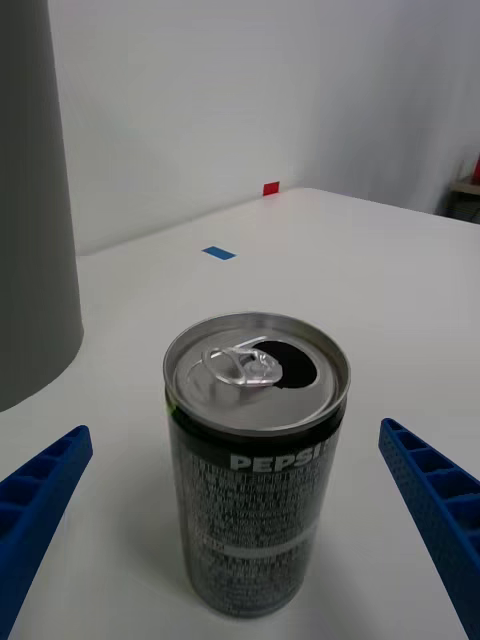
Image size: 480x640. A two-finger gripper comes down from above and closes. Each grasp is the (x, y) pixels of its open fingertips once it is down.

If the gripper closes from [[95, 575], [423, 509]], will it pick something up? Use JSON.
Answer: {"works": false, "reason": "slips"}

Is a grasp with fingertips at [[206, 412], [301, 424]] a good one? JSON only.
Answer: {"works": false, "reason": "too_narrow"}

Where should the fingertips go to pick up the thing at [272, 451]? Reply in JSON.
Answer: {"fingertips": [[137, 425], [365, 442]]}

